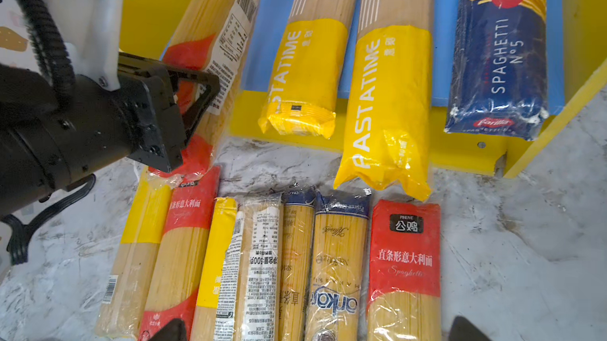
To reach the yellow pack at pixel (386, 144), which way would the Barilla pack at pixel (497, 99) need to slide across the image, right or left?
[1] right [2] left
2

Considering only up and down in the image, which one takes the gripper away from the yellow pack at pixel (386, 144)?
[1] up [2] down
2

